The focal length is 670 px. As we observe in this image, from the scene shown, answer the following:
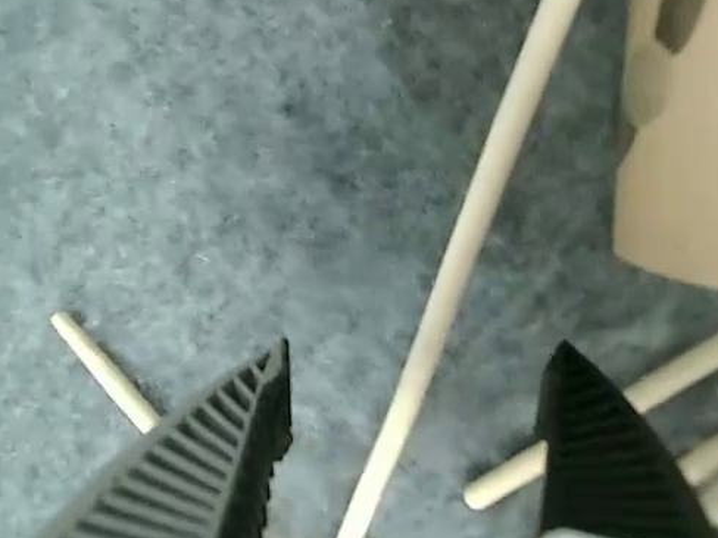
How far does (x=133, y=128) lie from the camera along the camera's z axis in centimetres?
13.5

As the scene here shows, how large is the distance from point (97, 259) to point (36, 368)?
1.18 inches

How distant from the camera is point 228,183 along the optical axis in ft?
0.45

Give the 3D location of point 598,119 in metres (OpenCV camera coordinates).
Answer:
(0.046, -0.029, 0.131)

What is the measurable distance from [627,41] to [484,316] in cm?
5.9

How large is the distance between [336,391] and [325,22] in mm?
76

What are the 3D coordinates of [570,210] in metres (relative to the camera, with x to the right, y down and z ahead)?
(0.042, -0.012, 0.134)

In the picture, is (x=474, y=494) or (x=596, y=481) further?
(x=474, y=494)

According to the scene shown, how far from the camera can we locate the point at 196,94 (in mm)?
134

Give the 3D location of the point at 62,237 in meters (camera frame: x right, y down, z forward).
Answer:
(-0.063, -0.007, 0.141)

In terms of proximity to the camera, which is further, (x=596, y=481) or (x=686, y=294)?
(x=686, y=294)

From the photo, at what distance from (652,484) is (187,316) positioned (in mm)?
94

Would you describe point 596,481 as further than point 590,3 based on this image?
No

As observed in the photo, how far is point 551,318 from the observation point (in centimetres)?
13.8

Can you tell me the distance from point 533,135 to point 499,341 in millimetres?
42

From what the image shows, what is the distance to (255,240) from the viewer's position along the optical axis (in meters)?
0.14

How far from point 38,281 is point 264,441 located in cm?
7.0

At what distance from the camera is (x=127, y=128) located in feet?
0.45

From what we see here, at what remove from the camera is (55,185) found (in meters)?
0.14

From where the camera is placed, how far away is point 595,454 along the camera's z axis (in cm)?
9.6

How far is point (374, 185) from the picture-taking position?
0.446 feet
